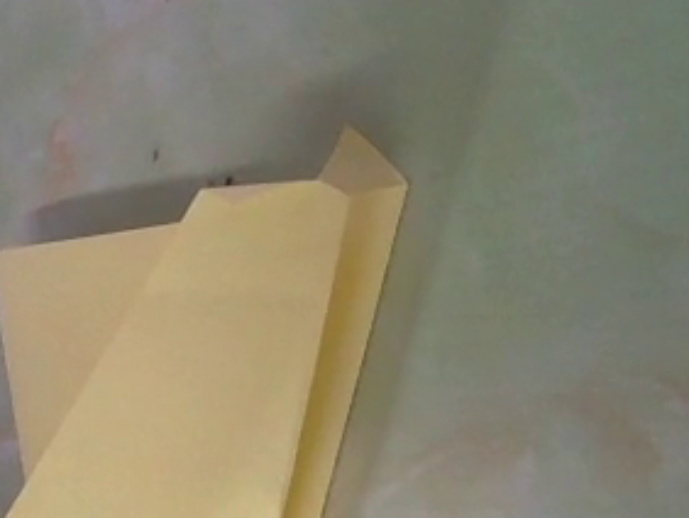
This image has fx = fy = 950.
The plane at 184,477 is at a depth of 14.0 centimeters.
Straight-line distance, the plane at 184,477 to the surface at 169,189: 4.5 centimeters.
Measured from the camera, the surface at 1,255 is 17.7 centimeters away.
